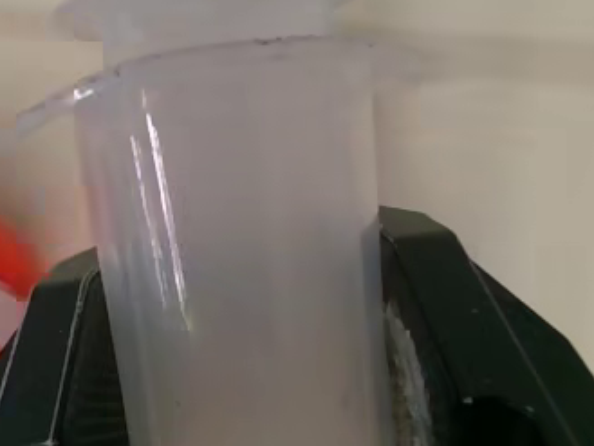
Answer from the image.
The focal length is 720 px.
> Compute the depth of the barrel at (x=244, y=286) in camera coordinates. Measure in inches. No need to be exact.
around 3 inches
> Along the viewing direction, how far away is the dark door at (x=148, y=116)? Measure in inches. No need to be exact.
not in the image
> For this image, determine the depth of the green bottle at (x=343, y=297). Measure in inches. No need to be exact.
green bottle not visible
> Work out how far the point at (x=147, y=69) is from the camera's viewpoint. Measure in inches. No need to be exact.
around 3 inches
